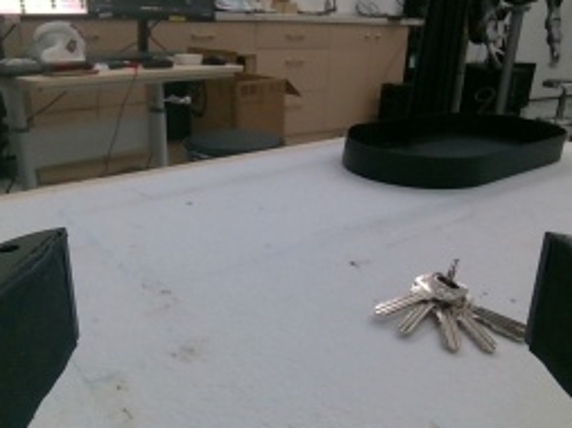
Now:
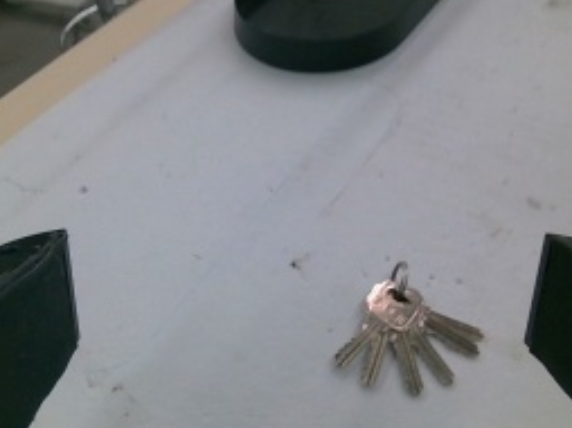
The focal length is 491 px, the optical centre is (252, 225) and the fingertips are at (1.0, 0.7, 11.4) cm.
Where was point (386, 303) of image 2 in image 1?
[434, 283]
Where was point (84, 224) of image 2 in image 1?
[180, 217]
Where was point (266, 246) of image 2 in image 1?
[331, 251]
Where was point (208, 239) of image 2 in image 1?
[280, 240]
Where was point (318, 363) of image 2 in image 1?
[358, 318]
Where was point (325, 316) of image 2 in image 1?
[373, 292]
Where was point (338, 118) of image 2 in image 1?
[417, 207]
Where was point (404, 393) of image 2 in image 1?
[442, 349]
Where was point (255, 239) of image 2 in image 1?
[322, 247]
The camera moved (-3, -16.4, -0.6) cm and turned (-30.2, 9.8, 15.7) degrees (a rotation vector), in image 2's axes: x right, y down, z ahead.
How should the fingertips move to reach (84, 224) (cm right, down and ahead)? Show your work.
Match in image 1: (180, 217)
Lens distortion: small
Corrected for the turn = (180, 217) rotated by (30.2, -9.8, -15.7) degrees = (31, -36)
Disparity in y = -36 - 224 = -260 px
Pixels from centre = -36 - 225 = -261 px
Depth = (focal length · move down - pixels from centre · move ahead) / disparity = (491 · (-16.4) - (-261) · (-0.6)) / (-260) = (-8052.4 - 156.6) / (-260) = -8209 / (-260) = 31.6 cm
Right of the camera = (x - centre x) · depth / focal length = (84 - 252) · 31.6 / 491 = -10.8 cm
Down from the camera = (y - centre y) · depth / focal length = (224 - 225) · 31.6 / 491 = -0.1 cm
From the fingertips = (right, down, depth) - fingertips = (-10.8, -0.1, 31.6) - (1.0, 0.7, 11.4) = (-11.8, -0.8, 20.2) cm
Between the fingers? no
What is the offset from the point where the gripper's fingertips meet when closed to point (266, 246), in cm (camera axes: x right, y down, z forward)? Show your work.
Match in image 1: (331, 251)
Lens distortion: small
Corrected for the turn = (331, 251) rotated by (30.2, -9.8, -15.7) degrees = (216, -37)
Disparity in y = -37 - 246 = -283 px
Pixels from centre = -37 - 225 = -262 px
Depth = (focal length · move down - pixels from centre · move ahead) / disparity = (491 · (-16.4) - (-262) · (-0.6)) / (-283) = (-8052.4 - 157.2) / (-283) = -8209.6 / (-283) = 29.0 cm
Right of the camera = (x - centre x) · depth / focal length = (266 - 252) · 29.0 / 491 = 0.8 cm
Down from the camera = (y - centre y) · depth / focal length = (246 - 225) · 29.0 / 491 = 1.2 cm
From the fingertips = (right, down, depth) - fingertips = (0.8, 1.2, 29.0) - (1.0, 0.7, 11.4) = (-0.2, 0.5, 17.6) cm
Between the fingers? no
